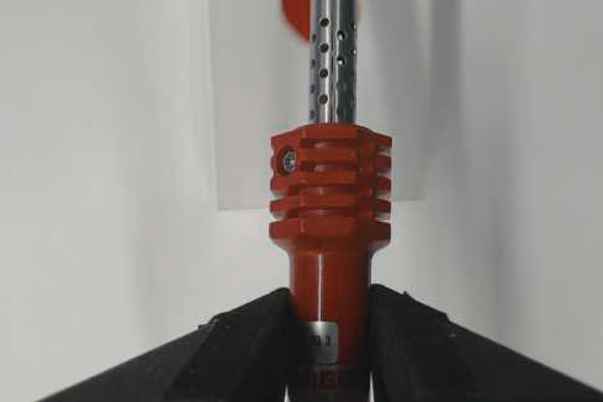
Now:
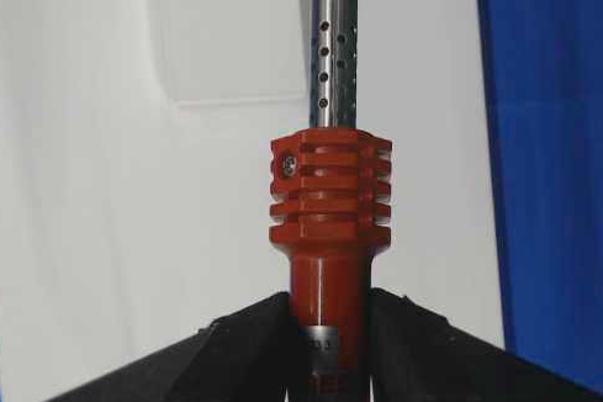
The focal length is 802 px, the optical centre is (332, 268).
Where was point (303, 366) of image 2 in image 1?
moved
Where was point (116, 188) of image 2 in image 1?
[127, 309]
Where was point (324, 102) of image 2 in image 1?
moved
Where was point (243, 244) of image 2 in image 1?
hidden
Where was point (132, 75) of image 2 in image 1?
[155, 147]
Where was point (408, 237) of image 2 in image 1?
hidden
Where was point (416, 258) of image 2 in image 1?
out of view
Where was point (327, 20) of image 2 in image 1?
moved
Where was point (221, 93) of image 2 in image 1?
hidden
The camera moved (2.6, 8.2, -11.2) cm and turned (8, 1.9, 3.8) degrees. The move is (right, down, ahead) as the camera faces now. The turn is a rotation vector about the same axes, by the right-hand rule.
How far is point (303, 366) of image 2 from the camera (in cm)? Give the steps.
Match in image 1: it moved, so can't triangulate
Depth: about 15.1 cm
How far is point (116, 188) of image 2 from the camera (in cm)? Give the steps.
Match in image 1: (127, 309)
Lens distortion: small
Corrected for the turn = (127, 309) rotated by (-8, -1.9, -3.8) degrees = (101, 439)
Parallax in y = 439 - 188 = 251 px
Pixels from centre = 439 - 268 = 171 px
Depth = (focal length * move down - pixels from centre * move ahead) / parallax = (802 * 8.2 - 171 * (-11.2)) / 251 = (6576.4 - (-1915.2)) / 251 = 8491.6 / 251 = 33.8 cm
